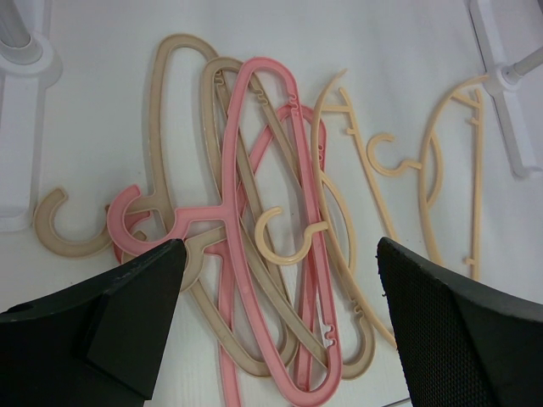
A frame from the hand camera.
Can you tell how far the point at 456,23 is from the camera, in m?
0.609 m from the camera.
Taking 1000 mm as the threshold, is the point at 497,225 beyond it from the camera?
no
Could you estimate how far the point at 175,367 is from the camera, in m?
I'd estimate 0.329 m.
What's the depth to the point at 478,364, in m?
The camera is 0.072 m from the point at 478,364.
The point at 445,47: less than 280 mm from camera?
no
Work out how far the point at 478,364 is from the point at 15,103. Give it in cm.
I'd say 42.2 cm.
